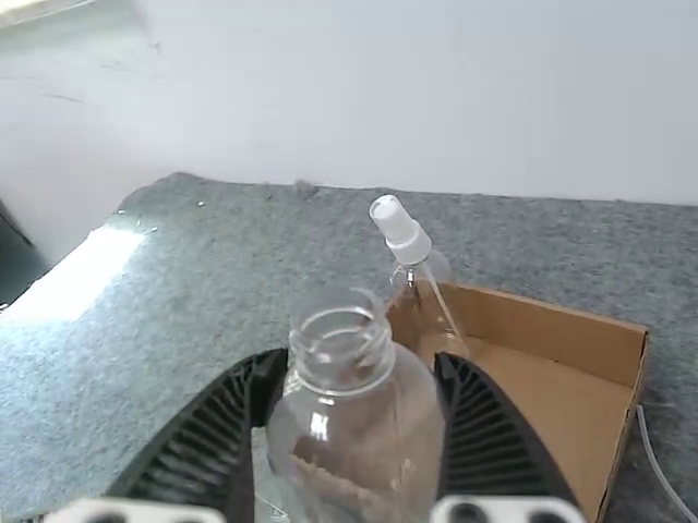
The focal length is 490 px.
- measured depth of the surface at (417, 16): 410 millimetres
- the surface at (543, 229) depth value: 442 millimetres
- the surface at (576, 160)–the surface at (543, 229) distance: 66 millimetres
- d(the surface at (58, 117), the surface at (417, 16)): 620 millimetres
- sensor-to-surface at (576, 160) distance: 436 millimetres
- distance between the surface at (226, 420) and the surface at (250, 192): 566 millimetres
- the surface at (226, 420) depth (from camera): 99 millimetres
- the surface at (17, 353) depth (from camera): 519 millimetres
